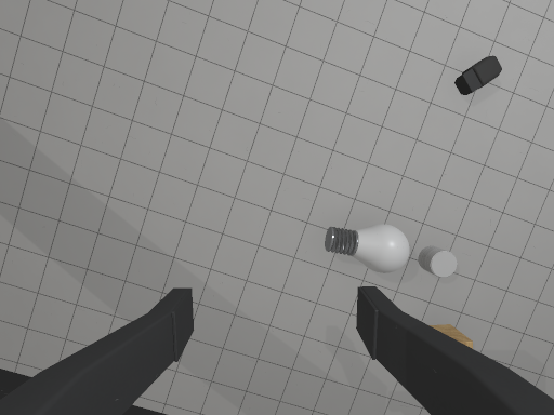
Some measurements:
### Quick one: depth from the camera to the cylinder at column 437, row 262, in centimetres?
Depth: 27.0 cm.

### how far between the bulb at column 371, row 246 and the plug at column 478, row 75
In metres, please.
It's about 0.202 m.

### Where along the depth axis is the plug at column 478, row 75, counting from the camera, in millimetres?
Maybe 260 mm.

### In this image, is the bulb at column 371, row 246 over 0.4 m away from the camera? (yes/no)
No.

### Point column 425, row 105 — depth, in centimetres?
Point column 425, row 105 sits about 27.9 cm away.

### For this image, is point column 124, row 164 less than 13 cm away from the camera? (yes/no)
No.

